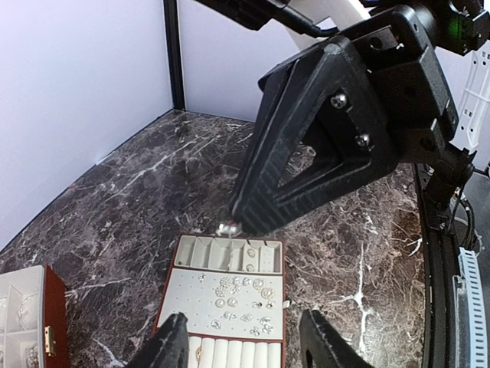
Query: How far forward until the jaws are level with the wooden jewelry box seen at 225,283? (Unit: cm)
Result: 17.6 cm.
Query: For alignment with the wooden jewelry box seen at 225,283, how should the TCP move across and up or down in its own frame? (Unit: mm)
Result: 20 mm to the left; 154 mm down.
